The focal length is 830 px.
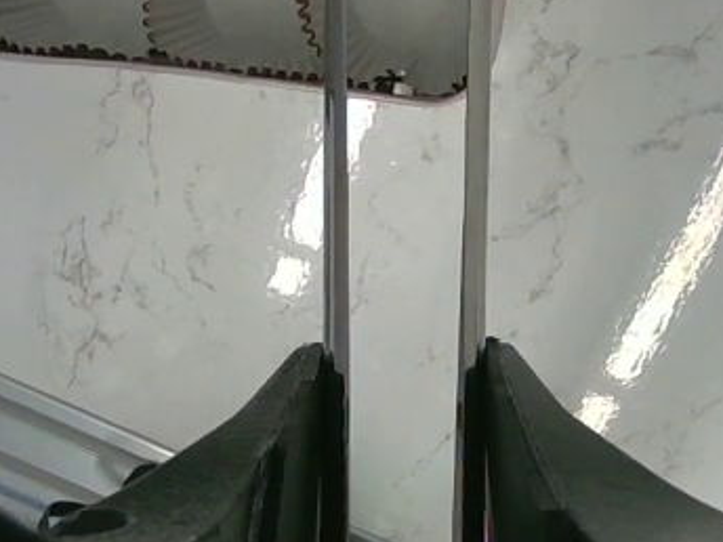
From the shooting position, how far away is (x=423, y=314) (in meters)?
0.337

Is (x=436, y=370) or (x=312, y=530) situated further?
(x=436, y=370)

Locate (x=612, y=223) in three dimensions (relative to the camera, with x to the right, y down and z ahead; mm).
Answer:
(96, -18, 309)

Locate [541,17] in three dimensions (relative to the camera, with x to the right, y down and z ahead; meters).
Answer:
(0.064, -0.090, 0.288)

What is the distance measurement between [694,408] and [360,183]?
16.4cm

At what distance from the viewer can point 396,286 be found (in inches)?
13.17

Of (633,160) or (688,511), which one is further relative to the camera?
(633,160)

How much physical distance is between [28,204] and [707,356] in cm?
28.5

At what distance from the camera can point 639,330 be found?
0.322 metres

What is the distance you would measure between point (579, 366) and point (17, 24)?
24.7 cm

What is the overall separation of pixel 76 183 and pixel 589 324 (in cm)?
21.6

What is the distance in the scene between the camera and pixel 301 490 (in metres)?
0.101

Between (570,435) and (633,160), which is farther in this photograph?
(633,160)

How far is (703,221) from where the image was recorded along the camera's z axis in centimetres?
30.2

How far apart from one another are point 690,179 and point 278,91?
0.158 m

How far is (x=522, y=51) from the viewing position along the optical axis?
0.962 ft

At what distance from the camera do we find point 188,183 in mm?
335

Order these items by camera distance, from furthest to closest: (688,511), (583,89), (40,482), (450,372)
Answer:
(40,482)
(450,372)
(583,89)
(688,511)

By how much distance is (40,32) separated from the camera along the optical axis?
0.970ft

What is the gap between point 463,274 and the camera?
0.323 m

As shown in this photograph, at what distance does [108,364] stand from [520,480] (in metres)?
0.310

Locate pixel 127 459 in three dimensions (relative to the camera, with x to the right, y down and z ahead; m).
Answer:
(-0.108, 0.087, 0.389)

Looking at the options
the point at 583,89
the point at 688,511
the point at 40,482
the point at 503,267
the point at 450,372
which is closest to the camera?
the point at 688,511
